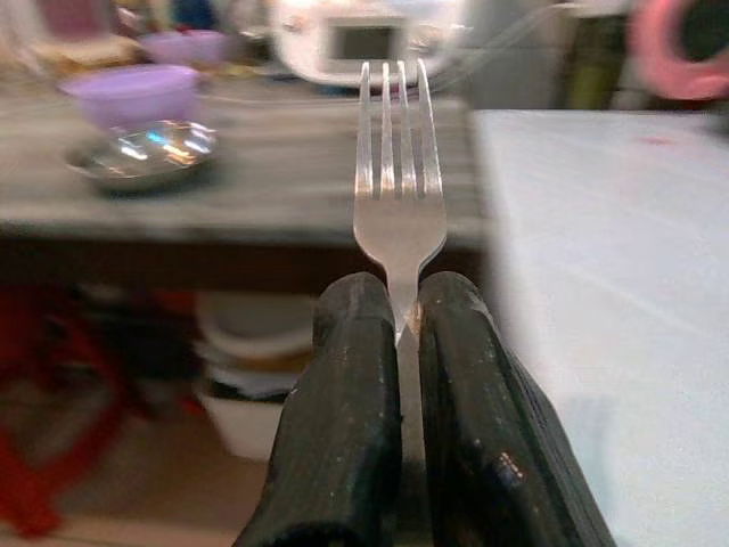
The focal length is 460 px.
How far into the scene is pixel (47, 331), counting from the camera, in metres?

0.853

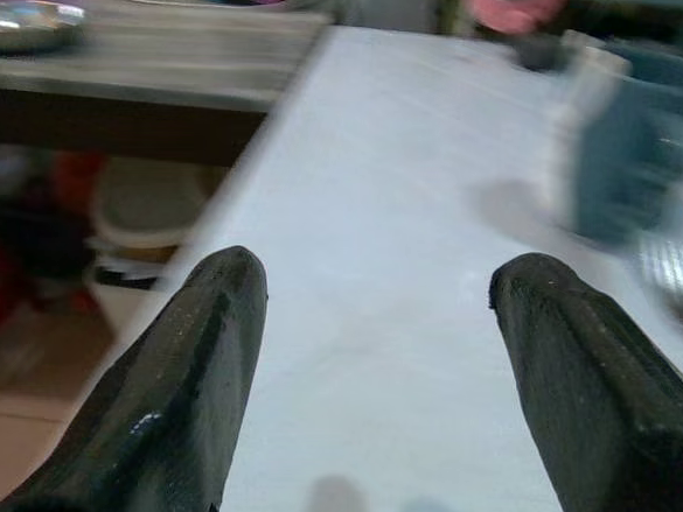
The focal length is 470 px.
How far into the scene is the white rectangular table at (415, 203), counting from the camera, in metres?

0.337

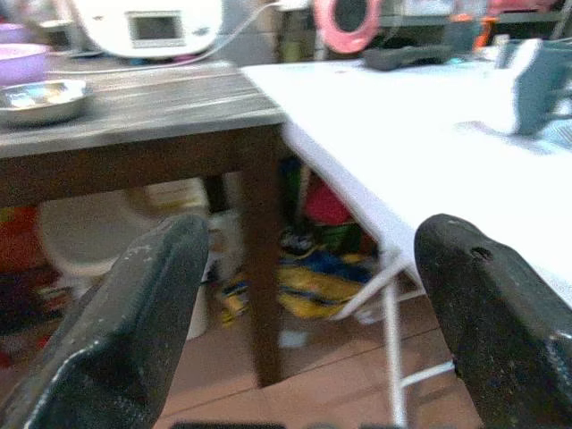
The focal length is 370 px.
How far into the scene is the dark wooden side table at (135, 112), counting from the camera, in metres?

0.503

